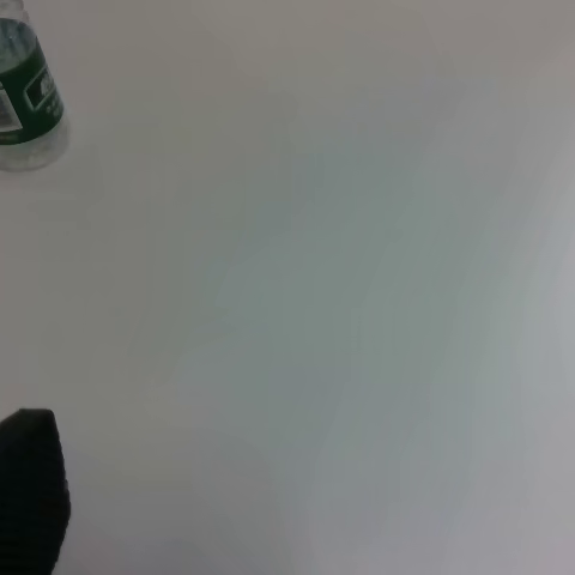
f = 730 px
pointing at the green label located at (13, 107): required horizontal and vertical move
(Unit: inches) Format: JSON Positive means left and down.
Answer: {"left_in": 7, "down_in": -1}
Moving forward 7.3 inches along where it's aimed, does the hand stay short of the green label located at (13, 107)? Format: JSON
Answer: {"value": true}
